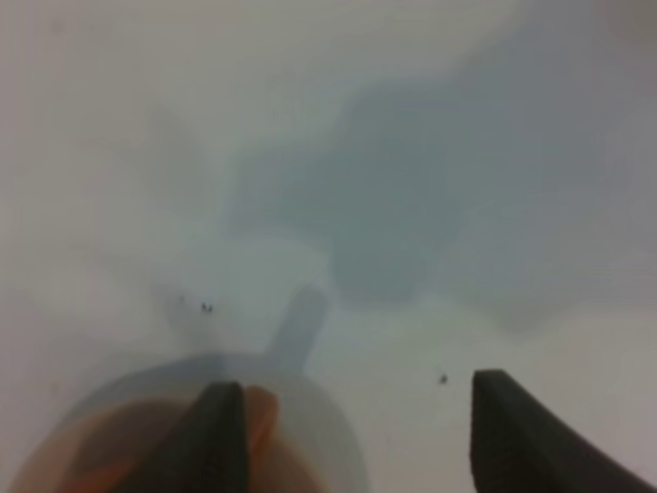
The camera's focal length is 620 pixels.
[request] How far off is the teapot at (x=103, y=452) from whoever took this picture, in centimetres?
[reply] 19.6
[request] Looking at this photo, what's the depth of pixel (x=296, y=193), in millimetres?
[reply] 192
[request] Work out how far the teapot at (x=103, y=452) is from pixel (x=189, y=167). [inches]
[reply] 3.6
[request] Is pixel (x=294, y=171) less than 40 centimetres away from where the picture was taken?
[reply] Yes
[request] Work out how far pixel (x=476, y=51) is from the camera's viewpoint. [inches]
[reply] 7.4
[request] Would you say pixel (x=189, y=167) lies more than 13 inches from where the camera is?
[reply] No
